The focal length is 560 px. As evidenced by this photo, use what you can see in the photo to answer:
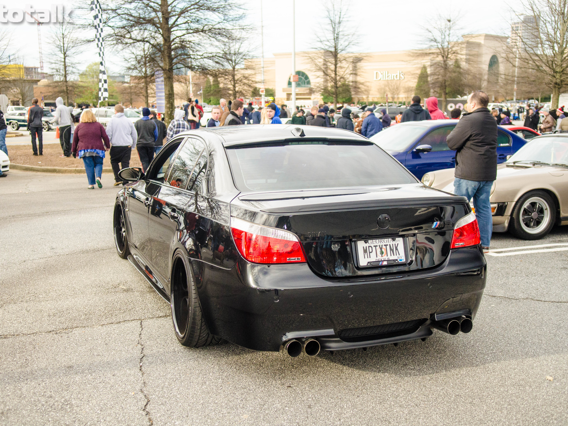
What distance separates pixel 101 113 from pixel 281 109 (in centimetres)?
1442

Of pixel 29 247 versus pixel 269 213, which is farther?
pixel 29 247

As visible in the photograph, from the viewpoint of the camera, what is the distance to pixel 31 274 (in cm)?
589

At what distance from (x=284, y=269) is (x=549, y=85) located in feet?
89.4

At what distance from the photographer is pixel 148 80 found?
2519 centimetres

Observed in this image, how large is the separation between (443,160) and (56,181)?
9963mm

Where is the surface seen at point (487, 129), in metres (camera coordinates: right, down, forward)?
(2.28, -0.93, 6.27)

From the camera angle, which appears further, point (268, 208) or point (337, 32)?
point (337, 32)

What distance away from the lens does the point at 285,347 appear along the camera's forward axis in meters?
3.16

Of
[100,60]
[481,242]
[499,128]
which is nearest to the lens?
[481,242]

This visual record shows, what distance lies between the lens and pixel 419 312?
11.0 ft

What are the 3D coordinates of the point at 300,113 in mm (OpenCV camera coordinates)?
(476, -2912, 16308)

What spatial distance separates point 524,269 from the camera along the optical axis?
602cm

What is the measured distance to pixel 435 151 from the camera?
1006 centimetres

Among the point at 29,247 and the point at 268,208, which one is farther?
the point at 29,247

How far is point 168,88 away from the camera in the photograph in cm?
2244

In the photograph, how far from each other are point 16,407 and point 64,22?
131 ft

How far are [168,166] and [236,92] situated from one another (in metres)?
30.4

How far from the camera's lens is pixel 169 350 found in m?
3.91

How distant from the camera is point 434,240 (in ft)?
11.2

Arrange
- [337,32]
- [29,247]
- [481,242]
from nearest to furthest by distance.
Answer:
1. [481,242]
2. [29,247]
3. [337,32]

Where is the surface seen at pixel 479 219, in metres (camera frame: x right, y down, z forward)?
(2.25, 0.08, 6.44)

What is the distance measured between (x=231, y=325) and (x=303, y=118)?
1323 cm
